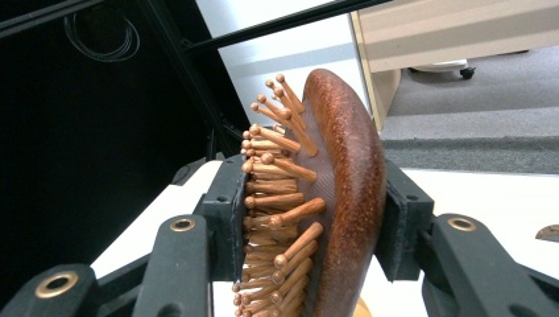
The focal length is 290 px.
Please report the distance between the lens and point (x=264, y=248). Report lengths in mm. No need to be exact. Write numbers in words.
Answer:
ninety millimetres
Depth check: which is nearer the camera, point (x=508, y=168) or point (x=338, y=64)?
Answer:
point (x=508, y=168)
hey which is further back, point (x=223, y=115) or point (x=475, y=35)
Answer:
point (x=223, y=115)
